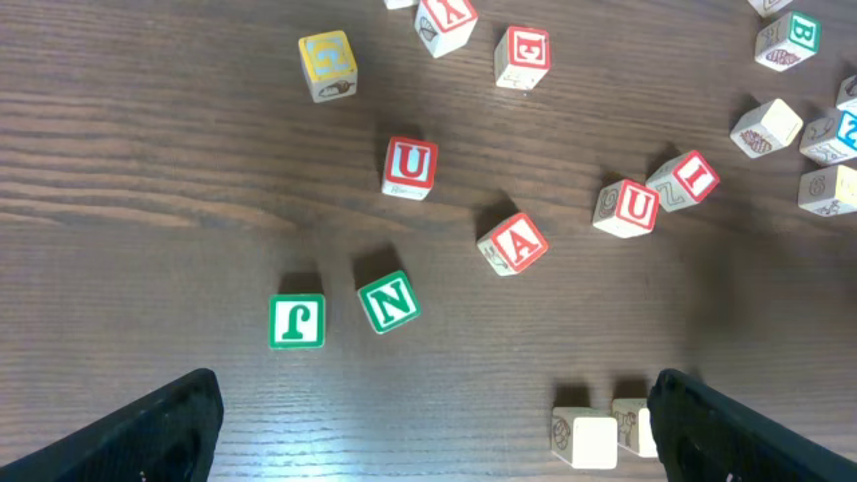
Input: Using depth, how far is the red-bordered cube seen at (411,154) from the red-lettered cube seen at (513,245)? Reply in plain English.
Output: distance from the red-bordered cube seen at (411,154) to the red-lettered cube seen at (513,245) is roughly 8.6cm
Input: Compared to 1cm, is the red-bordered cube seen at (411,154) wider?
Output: Yes.
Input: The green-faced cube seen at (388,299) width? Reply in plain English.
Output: The physical width of the green-faced cube seen at (388,299) comes out to 3.0cm.
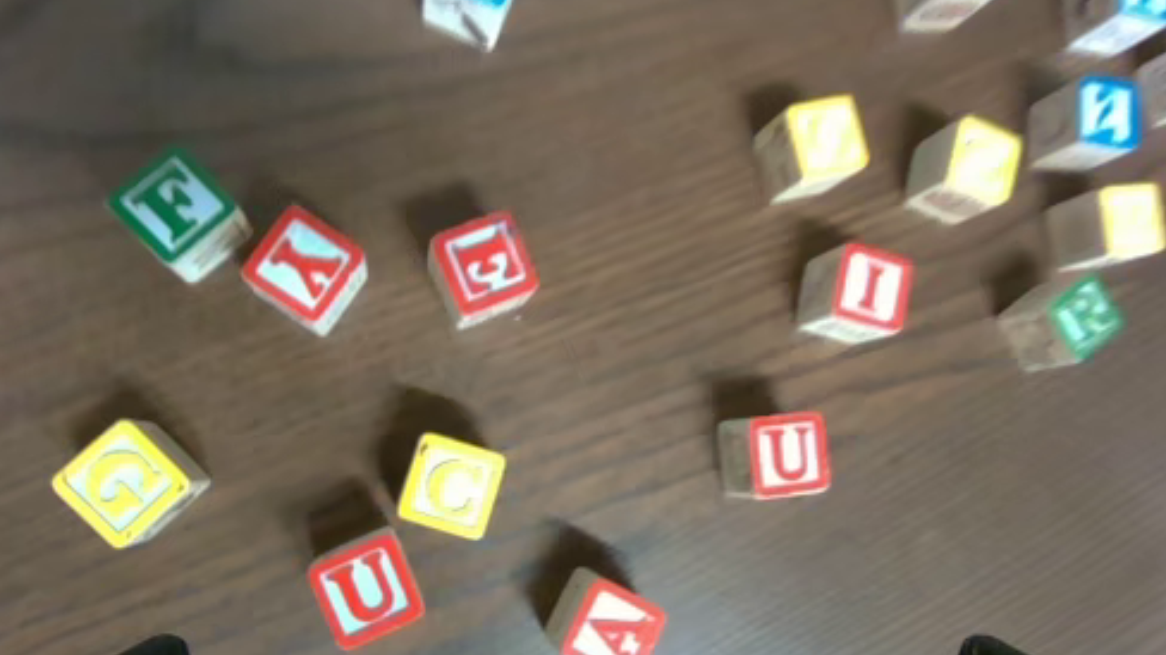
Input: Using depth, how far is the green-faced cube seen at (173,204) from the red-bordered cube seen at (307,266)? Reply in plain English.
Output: distance from the green-faced cube seen at (173,204) to the red-bordered cube seen at (307,266) is roughly 4.6cm
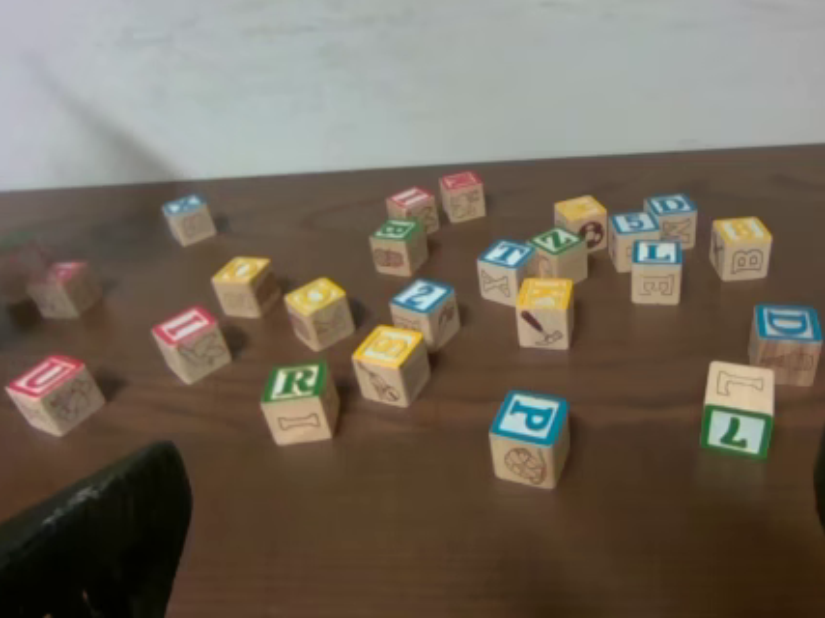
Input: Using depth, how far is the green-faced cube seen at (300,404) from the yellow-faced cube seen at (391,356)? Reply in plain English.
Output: distance from the green-faced cube seen at (300,404) to the yellow-faced cube seen at (391,356) is roughly 5.1cm
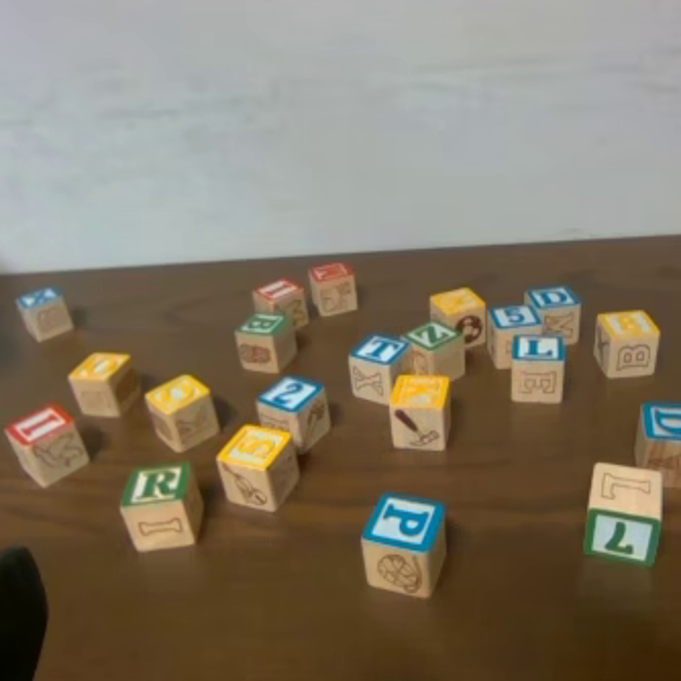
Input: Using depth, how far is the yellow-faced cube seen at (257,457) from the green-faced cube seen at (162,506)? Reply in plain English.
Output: distance from the yellow-faced cube seen at (257,457) to the green-faced cube seen at (162,506) is roughly 5.1cm
